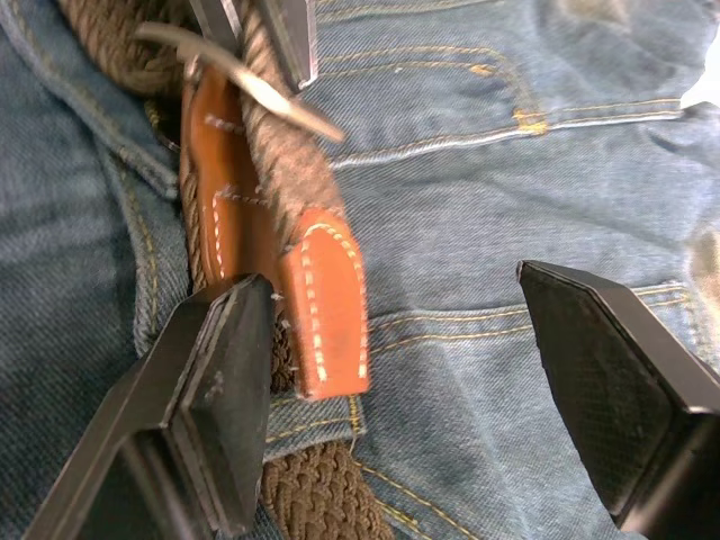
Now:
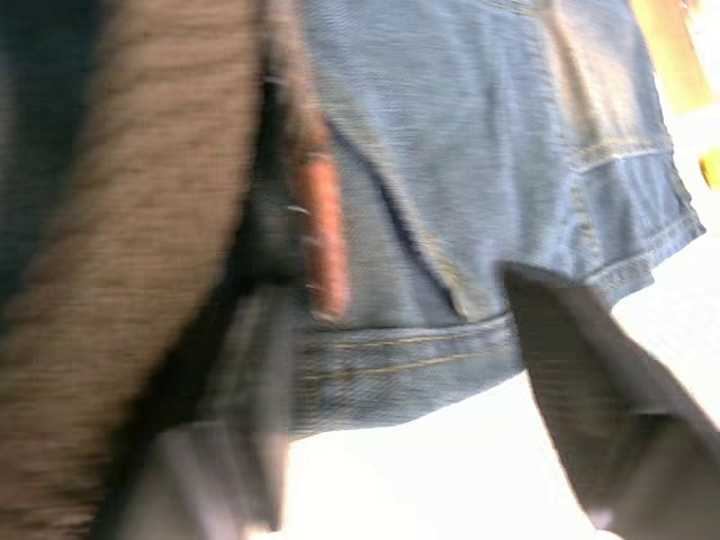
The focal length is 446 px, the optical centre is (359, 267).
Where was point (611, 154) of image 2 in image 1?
out of view
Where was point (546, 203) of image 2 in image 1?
out of view
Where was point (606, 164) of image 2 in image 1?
out of view
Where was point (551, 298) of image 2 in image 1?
on the gripper
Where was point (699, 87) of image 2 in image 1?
out of view
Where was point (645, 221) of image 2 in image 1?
out of view
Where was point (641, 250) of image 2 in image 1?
out of view
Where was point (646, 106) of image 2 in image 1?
out of view
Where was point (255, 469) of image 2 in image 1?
on the gripper
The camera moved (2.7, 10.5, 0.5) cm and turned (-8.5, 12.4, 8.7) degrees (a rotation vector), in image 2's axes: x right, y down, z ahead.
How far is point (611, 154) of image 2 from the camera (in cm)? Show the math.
Same point in image 1: out of view, so can't triangulate
Depth ≈ 28.7 cm
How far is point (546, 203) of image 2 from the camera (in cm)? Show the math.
Same point in image 1: out of view, so can't triangulate
Depth ≈ 20.8 cm
